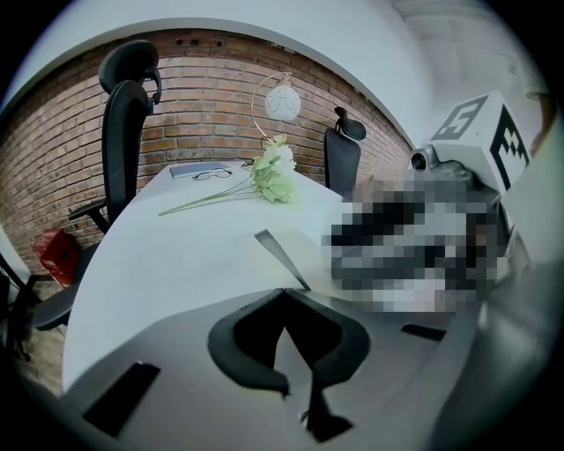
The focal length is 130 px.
(1) Find the distance between the spot at 279,256 and the camera. [cm]
Solution: About 17.4 cm.
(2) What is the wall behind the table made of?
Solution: Reddish-brown brick
(3) how far point 276,279 from point 342,169
[cm]
Solution: About 87.3 cm.
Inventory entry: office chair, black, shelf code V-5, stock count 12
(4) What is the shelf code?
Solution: V-5
(5) Where along the depth axis is point 276,279, counting from the camera, in cm?
Solution: About 14.4 cm.
(6) Looking at this photo, what's the depth of point 208,181, in cm?
Solution: About 35.6 cm.
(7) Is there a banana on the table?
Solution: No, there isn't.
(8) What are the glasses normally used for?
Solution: They are worn over the eyes to help someone see or to protect the eyes.
